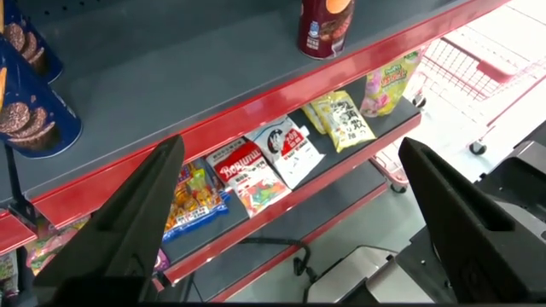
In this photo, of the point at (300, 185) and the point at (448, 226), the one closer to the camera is the point at (448, 226).
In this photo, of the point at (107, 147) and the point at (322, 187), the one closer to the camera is the point at (107, 147).
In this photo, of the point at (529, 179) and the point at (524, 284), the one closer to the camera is the point at (524, 284).
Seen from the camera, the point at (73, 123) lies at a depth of 0.295 m.
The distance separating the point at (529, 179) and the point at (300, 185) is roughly 0.450 m.
